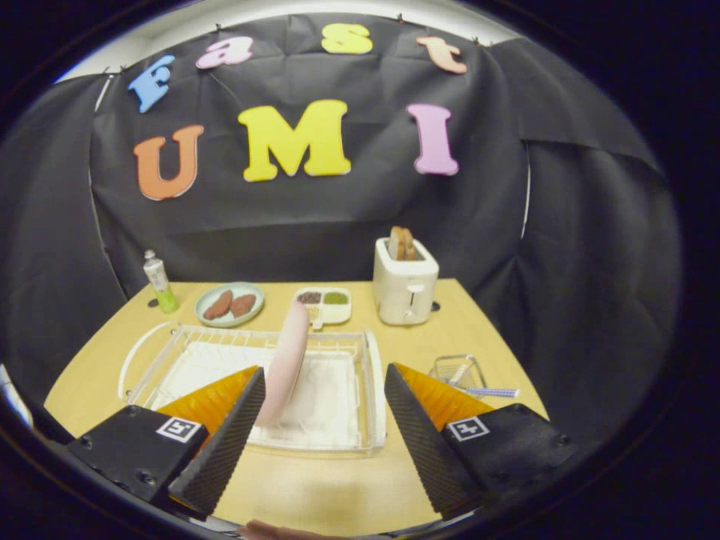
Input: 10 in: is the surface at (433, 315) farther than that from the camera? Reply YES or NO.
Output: YES
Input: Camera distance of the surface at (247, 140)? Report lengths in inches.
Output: approximately 23.6 in
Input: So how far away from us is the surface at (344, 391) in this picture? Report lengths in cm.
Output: approximately 36.0 cm
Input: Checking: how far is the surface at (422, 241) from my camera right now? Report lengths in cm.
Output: approximately 83.7 cm
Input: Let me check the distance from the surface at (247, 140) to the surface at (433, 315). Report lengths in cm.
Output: approximately 80.9 cm
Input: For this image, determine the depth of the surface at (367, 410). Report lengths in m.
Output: approximately 0.312 m
